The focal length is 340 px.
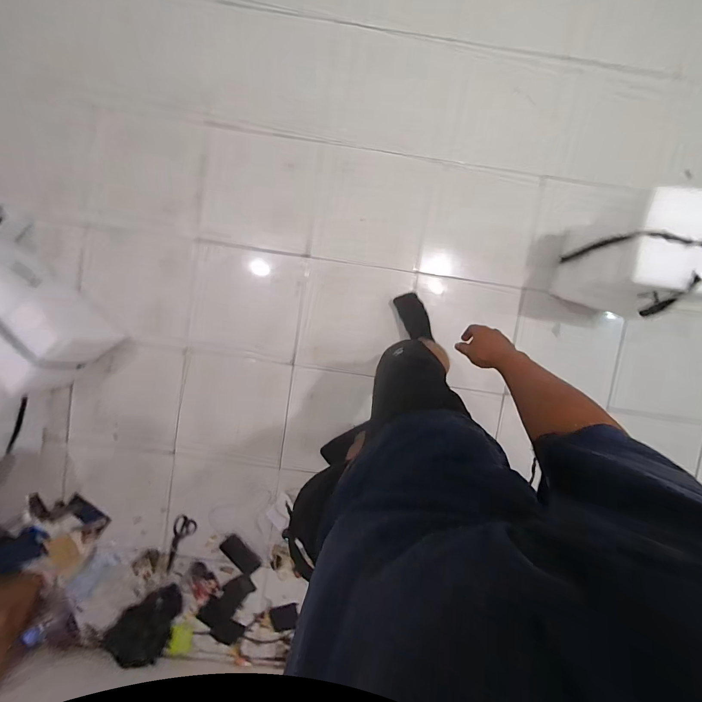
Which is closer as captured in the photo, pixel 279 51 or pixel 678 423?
pixel 279 51

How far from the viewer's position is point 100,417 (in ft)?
4.064

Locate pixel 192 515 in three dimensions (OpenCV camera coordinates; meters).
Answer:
(-0.594, 0.613, 1.284)

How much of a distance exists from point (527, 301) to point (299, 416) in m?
0.949

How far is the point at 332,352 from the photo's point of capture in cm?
130.6

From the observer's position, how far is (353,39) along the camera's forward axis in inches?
46.68

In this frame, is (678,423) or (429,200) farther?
(678,423)

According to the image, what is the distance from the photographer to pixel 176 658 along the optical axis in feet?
4.146

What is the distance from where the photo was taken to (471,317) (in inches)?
51.53

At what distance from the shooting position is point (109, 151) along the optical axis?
1.195 metres

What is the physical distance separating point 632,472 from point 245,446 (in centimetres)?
126.6

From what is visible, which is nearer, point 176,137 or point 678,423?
point 176,137

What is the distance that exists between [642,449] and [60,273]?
1.582m

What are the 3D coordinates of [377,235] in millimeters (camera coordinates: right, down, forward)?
(94, -418, 1238)

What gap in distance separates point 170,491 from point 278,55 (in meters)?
1.600

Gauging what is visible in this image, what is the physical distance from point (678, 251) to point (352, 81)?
3.796 feet

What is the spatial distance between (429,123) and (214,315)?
1085mm

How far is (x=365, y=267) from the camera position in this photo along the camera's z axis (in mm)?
1265

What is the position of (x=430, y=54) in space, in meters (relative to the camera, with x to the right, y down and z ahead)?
(0.279, -1.042, 1.207)

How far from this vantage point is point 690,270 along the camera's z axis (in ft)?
2.743

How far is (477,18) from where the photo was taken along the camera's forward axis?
1.272m
